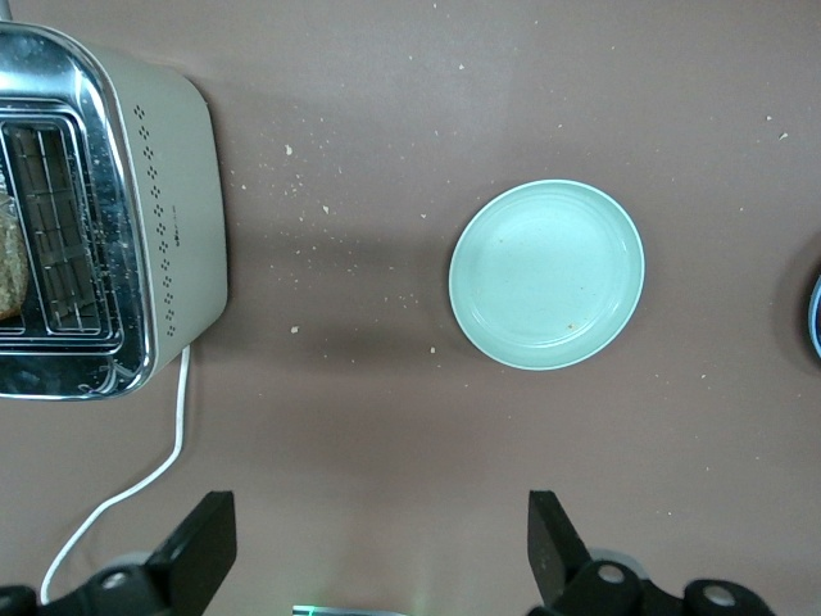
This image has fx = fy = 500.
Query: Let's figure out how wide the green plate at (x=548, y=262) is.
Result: 19.8 centimetres
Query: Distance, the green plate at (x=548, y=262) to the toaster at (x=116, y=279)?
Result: 38.8 centimetres
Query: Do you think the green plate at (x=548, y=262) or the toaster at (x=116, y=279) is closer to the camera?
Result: the toaster
